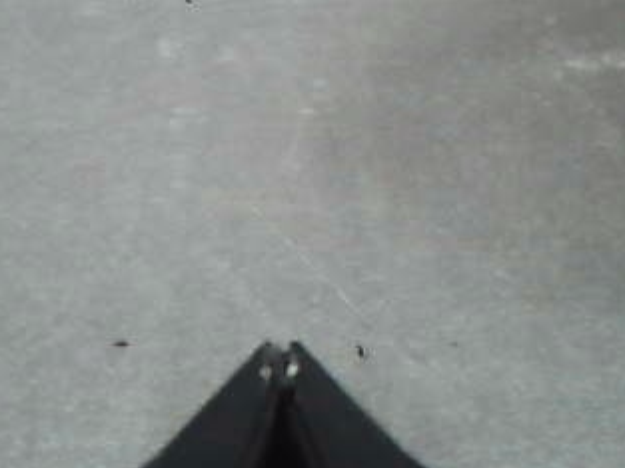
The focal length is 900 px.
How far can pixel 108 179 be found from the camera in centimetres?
34.0

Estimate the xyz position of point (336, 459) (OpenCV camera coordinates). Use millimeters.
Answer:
(2, 23, 96)

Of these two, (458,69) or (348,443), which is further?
(458,69)

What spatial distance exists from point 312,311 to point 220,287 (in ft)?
0.104

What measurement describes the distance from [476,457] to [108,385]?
0.105 m

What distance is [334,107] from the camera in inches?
15.05

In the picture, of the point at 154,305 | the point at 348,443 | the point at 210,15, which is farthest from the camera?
the point at 210,15

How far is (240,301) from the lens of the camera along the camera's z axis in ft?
0.952

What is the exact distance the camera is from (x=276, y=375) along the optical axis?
117 millimetres

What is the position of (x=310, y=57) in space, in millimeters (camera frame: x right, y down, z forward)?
(-1, -82, 416)

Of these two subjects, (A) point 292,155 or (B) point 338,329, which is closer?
(B) point 338,329

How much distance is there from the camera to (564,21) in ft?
1.463

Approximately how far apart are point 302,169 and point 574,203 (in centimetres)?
10.0

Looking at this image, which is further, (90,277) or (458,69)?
(458,69)

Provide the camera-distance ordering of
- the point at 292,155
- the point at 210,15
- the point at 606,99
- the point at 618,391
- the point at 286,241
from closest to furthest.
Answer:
the point at 618,391, the point at 286,241, the point at 292,155, the point at 606,99, the point at 210,15

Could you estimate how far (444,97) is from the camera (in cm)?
38.9

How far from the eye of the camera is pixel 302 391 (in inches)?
4.47

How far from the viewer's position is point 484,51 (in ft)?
1.383

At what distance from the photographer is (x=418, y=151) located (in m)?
0.357

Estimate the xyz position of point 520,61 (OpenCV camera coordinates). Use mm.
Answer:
(95, -79, 415)

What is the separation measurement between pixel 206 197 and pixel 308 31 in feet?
0.461

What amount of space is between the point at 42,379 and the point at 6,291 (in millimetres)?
42

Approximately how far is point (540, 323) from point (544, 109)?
0.128 meters
